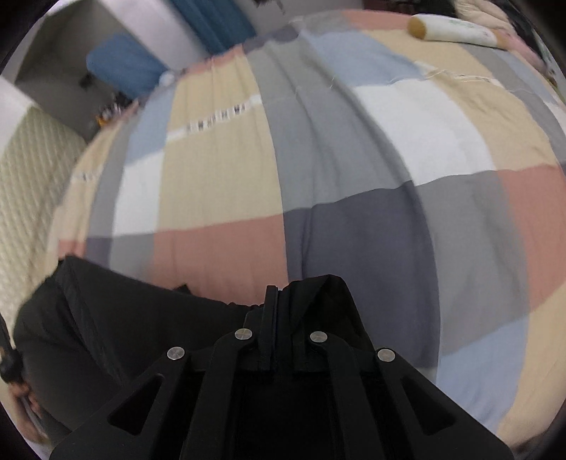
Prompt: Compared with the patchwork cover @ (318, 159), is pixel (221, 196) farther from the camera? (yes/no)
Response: yes

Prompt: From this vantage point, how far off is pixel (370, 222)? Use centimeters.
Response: The camera is 19.6 centimeters from pixel (370, 222).

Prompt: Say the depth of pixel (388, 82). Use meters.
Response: 0.230 meters or so.

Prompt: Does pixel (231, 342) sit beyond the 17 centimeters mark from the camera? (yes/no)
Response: no

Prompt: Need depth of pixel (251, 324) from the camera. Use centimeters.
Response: Somewhere near 8.8 centimeters.

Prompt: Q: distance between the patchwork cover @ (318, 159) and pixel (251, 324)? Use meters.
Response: That's roughly 0.205 meters.

